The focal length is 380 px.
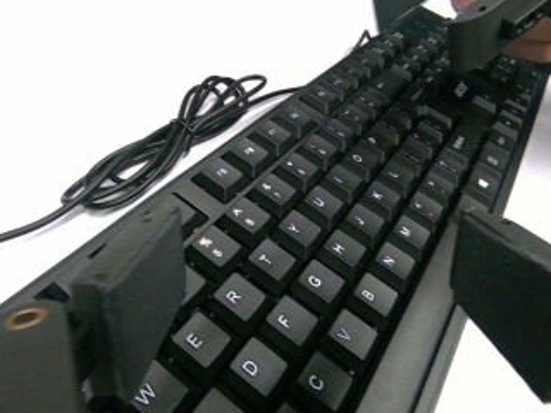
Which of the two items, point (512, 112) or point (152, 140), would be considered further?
point (512, 112)

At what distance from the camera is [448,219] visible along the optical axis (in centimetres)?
17.6

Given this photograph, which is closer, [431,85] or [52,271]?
[52,271]

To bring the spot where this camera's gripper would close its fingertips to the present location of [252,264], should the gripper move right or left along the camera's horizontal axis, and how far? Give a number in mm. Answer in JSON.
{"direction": "left", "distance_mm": 21}

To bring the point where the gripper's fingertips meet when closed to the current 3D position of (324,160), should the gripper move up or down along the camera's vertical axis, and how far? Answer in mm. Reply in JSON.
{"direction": "up", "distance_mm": 29}

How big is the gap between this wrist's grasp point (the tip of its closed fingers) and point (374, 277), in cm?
4.5

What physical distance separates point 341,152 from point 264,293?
9.0cm

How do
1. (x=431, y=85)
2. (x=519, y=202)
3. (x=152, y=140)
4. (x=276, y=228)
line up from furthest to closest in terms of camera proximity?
1. (x=431, y=85)
2. (x=519, y=202)
3. (x=152, y=140)
4. (x=276, y=228)

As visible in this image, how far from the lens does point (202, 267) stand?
0.447 ft

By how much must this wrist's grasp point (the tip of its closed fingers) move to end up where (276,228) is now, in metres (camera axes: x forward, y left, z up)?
(0.038, 0.012, -0.001)

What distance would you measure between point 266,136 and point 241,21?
0.529 ft

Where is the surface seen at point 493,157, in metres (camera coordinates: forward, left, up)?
(0.209, -0.124, 0.028)

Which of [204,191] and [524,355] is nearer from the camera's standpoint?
[524,355]

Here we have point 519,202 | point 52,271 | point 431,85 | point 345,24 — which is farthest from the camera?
point 345,24

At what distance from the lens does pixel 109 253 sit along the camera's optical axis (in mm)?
73

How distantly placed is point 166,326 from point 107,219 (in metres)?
0.09

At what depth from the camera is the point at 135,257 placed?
2.83 inches

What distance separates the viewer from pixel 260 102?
22.3 cm

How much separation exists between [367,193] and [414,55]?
0.15m

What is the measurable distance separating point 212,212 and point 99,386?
0.09 meters

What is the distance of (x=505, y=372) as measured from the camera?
0.483 ft

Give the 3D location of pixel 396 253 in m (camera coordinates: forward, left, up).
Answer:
(0.153, -0.050, -0.020)

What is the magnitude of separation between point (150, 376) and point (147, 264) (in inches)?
2.04

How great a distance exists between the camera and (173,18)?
0.924 ft

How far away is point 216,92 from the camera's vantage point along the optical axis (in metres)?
0.22

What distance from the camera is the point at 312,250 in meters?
0.15

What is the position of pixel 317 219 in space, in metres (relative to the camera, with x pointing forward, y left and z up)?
(0.159, -0.018, -0.005)
